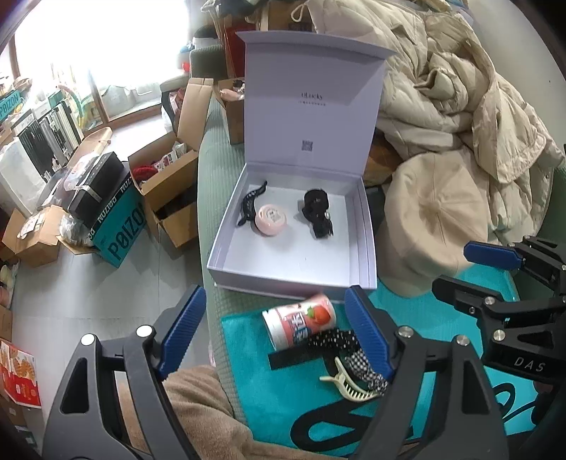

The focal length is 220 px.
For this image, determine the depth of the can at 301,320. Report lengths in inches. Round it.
about 10 inches
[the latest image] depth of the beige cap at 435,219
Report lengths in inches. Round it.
about 11 inches
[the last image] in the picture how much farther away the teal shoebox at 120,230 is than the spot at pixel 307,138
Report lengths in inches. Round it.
about 14 inches
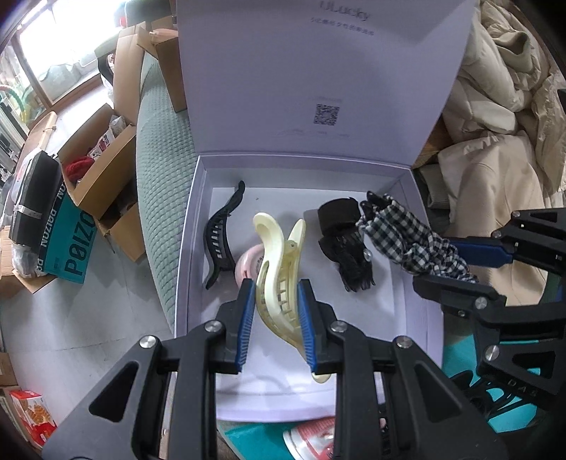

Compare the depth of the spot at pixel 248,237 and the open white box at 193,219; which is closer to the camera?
the open white box at 193,219
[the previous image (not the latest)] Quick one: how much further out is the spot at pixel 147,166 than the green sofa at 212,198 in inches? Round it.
about 10 inches
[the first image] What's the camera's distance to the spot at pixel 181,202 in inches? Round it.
about 28 inches
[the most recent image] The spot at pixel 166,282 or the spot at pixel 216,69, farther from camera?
the spot at pixel 166,282
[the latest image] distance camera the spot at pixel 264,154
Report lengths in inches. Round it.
about 7 inches
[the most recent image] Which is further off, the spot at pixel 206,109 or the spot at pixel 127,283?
the spot at pixel 127,283
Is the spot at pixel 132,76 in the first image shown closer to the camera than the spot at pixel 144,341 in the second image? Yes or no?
no
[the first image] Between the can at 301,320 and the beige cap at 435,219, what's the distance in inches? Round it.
about 10 inches
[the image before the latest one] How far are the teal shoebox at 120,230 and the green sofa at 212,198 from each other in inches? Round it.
about 23 inches
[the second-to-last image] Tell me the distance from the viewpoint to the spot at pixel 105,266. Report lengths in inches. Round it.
about 29 inches
